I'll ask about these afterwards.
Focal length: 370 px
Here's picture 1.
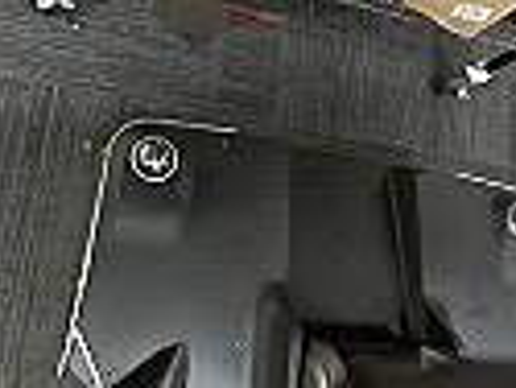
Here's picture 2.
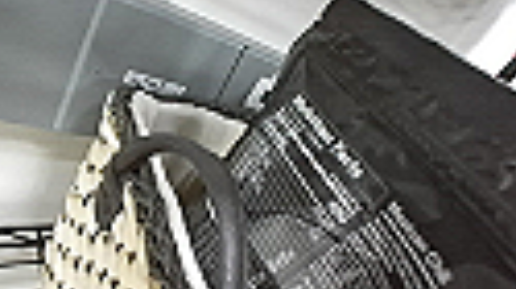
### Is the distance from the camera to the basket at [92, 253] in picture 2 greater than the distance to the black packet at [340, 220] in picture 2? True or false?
true

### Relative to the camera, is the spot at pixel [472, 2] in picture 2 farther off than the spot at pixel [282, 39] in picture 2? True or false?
true

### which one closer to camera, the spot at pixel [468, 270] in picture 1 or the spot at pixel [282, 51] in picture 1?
the spot at pixel [468, 270] in picture 1

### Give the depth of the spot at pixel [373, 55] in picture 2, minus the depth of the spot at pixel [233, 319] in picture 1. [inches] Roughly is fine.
-8 inches

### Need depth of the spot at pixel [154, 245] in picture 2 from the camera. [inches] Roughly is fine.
7 inches

